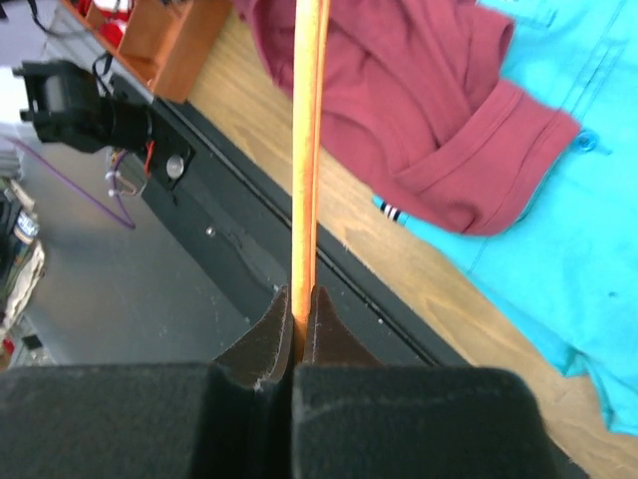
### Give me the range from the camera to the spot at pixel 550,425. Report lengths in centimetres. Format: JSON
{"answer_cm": 32.6}

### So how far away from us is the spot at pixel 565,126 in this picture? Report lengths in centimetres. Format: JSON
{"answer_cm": 27.2}

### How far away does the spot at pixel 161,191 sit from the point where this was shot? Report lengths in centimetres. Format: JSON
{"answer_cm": 53.3}

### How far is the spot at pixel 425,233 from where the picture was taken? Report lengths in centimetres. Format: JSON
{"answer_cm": 32.4}

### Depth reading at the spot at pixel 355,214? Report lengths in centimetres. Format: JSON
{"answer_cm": 40.1}

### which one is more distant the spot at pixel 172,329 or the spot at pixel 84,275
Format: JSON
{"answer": "spot at pixel 84,275"}

